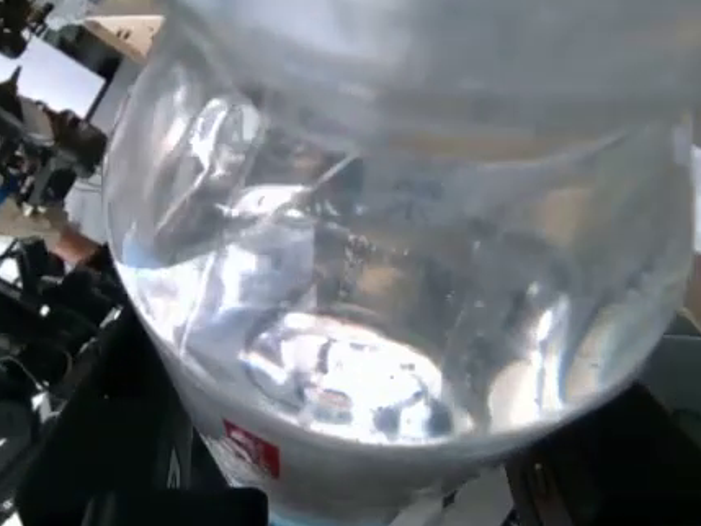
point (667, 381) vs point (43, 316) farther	point (667, 381)
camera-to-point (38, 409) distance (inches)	23.4
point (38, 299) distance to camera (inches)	23.8
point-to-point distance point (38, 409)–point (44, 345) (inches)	3.1
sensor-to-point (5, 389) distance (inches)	23.0
